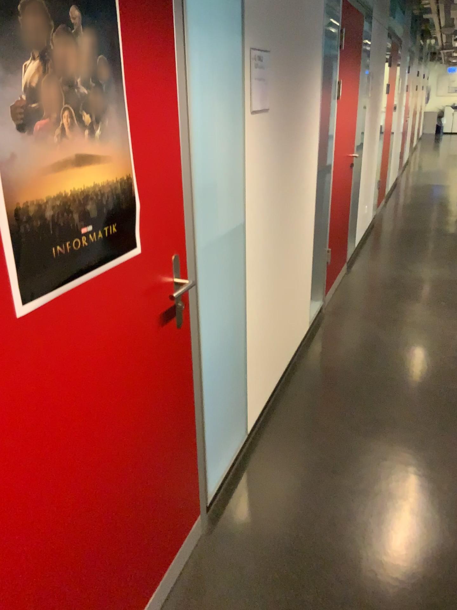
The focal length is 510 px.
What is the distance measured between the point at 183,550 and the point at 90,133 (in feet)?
4.80

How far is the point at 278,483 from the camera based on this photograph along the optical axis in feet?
7.18

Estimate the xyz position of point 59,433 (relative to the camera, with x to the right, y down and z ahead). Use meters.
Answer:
(-0.36, 0.29, 1.08)

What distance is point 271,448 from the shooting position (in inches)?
95.3

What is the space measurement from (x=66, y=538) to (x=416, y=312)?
10.8 ft

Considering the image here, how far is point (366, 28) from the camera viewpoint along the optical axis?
4.38 m

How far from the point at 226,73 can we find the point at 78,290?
3.41 feet

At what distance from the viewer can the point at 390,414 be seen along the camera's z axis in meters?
2.64

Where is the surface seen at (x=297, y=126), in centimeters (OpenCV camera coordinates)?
(36, -88, 261)

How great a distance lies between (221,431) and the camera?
2.11 meters

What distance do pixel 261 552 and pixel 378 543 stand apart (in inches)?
17.1

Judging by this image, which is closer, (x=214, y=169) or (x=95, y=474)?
(x=95, y=474)

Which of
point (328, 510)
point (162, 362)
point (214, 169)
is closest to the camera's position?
point (162, 362)

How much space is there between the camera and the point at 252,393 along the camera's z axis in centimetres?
244

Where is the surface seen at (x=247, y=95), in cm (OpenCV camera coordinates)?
(8, -78, 195)

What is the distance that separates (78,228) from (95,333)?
0.25m

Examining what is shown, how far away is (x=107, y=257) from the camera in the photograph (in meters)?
1.15

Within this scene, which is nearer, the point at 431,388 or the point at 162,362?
the point at 162,362

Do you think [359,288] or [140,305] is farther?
[359,288]

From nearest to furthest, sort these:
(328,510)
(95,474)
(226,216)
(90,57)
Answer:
(90,57) → (95,474) → (226,216) → (328,510)

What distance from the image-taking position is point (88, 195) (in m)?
1.05

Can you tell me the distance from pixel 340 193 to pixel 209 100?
284 centimetres

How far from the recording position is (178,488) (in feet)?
5.72
